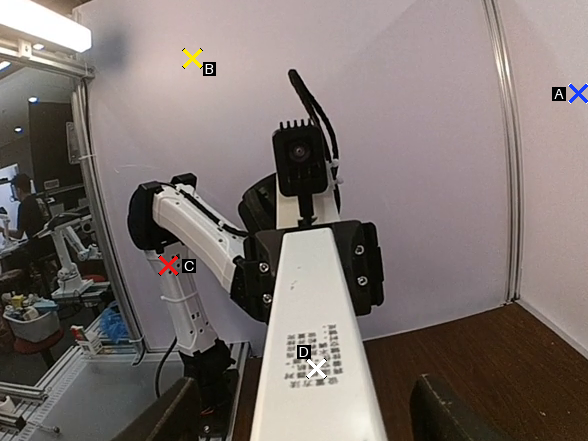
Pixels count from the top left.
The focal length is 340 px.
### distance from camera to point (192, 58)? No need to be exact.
26 in

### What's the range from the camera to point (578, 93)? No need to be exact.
18 in

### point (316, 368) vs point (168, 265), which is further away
point (168, 265)

